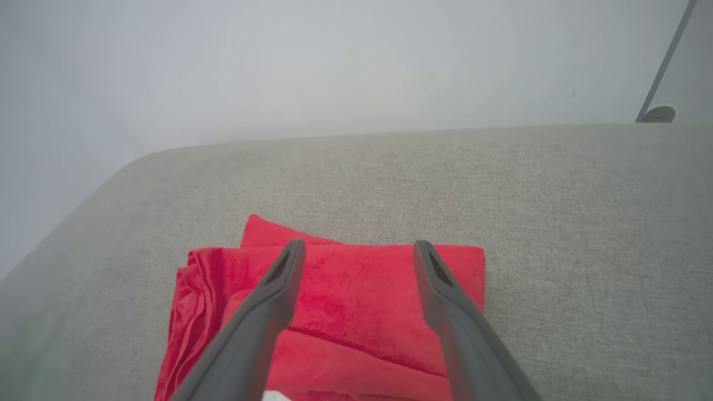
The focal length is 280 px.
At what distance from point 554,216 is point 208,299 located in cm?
28.1

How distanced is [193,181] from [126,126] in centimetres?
59.3

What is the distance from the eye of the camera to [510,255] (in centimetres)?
20.6

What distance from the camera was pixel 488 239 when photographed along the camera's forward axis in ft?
0.72

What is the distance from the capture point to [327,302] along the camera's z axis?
0.606ft

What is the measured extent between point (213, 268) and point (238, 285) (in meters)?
0.03

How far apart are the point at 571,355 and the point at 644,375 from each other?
3.7cm

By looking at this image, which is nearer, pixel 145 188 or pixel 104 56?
pixel 145 188

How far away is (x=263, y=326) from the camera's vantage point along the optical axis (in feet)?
0.23

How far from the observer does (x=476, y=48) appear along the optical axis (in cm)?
41.8

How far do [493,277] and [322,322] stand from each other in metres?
0.13

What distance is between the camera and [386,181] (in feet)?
0.98

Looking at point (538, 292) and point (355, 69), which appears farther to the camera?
point (355, 69)

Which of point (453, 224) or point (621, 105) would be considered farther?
point (621, 105)

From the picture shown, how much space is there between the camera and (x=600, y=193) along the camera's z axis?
0.751 ft

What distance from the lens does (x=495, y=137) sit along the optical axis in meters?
0.32

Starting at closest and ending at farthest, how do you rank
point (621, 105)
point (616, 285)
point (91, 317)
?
point (616, 285)
point (91, 317)
point (621, 105)

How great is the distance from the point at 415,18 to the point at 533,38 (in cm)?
17.5

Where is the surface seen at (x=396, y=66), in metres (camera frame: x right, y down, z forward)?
(0.072, -0.236, 0.473)

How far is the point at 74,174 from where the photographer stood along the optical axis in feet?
2.47

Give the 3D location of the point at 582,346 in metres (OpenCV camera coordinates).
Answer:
(0.137, 0.087, 0.158)

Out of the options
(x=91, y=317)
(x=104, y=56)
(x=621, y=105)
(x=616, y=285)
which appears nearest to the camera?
(x=616, y=285)

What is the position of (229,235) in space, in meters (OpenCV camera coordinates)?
(-0.140, 0.038, 0.302)
